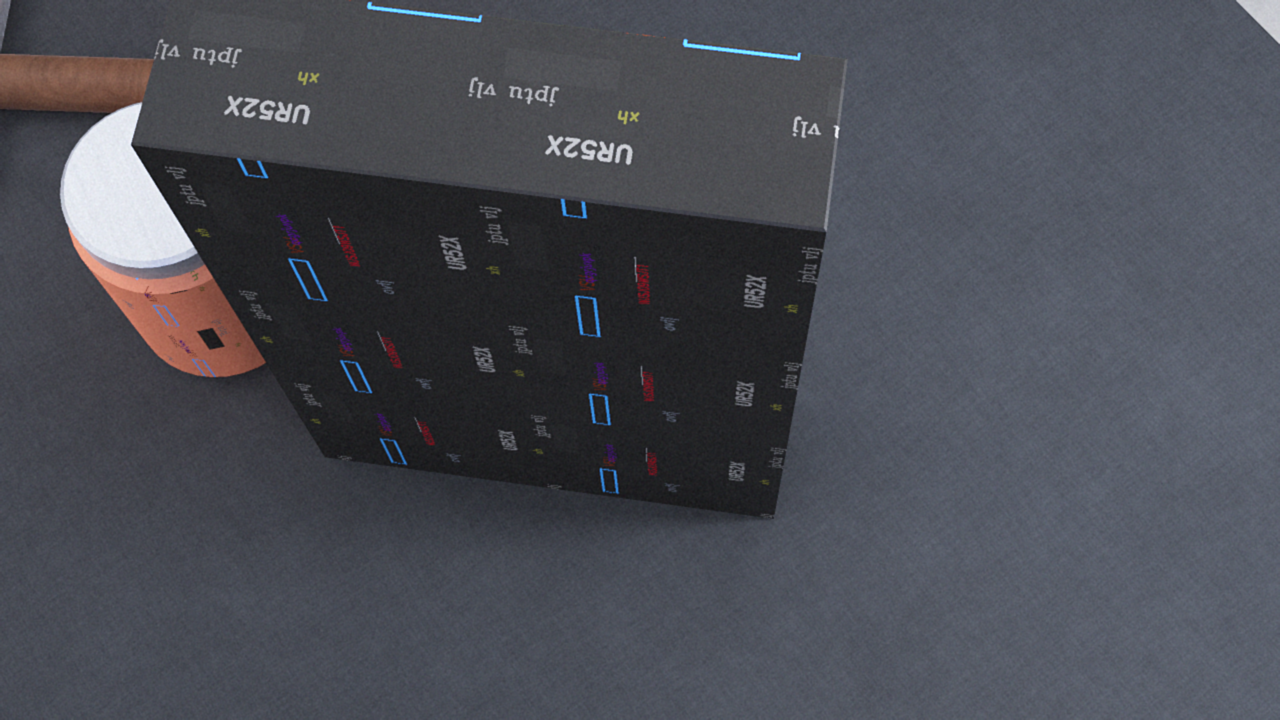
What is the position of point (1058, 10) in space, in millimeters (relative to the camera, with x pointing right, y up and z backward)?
(195, 163, -832)

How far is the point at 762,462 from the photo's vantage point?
678 mm

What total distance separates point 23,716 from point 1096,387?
1.535 feet

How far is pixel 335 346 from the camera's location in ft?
2.051

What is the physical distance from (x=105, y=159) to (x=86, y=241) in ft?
0.113

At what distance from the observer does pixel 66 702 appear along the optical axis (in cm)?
72.8

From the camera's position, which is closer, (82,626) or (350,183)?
(350,183)

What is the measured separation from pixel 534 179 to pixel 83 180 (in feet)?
0.875

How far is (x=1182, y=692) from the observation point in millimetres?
720

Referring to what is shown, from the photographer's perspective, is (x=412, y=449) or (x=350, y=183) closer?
(x=350, y=183)

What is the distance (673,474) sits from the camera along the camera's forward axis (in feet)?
2.328

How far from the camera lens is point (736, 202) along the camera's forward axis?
48.2cm

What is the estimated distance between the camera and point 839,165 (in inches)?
31.74

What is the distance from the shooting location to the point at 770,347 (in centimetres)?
56.4

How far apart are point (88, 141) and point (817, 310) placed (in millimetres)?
311

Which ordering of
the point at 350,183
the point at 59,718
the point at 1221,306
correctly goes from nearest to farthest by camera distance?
1. the point at 350,183
2. the point at 59,718
3. the point at 1221,306

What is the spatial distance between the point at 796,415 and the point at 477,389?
17.3 centimetres

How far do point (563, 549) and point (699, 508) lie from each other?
5.9 centimetres

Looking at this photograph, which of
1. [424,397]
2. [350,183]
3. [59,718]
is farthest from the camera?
[59,718]

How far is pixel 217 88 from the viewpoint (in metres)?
0.497

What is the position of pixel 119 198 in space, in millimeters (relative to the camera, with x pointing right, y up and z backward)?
(-197, 61, -676)

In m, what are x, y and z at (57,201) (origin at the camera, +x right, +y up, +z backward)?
(-0.264, 0.072, -0.808)

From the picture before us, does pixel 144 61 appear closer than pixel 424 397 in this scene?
No
